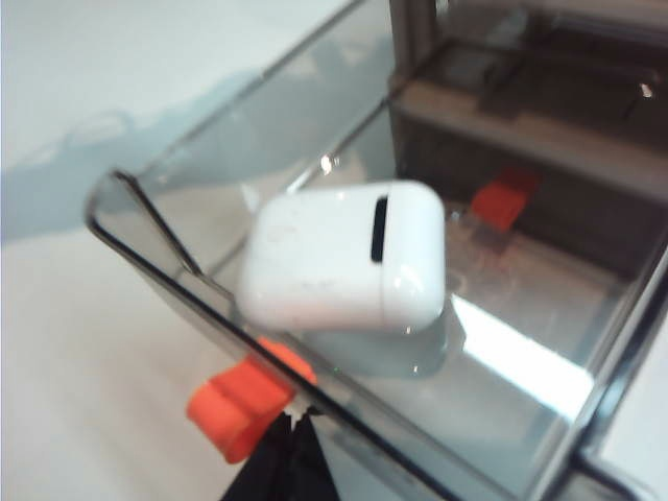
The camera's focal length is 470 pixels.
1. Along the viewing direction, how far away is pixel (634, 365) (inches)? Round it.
7 in
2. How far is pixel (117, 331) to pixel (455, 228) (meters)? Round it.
0.16 m
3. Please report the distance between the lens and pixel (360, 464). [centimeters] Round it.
16 cm
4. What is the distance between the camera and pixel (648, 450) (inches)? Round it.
6 in
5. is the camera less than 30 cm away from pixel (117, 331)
yes
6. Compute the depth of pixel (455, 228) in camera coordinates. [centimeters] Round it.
22 cm
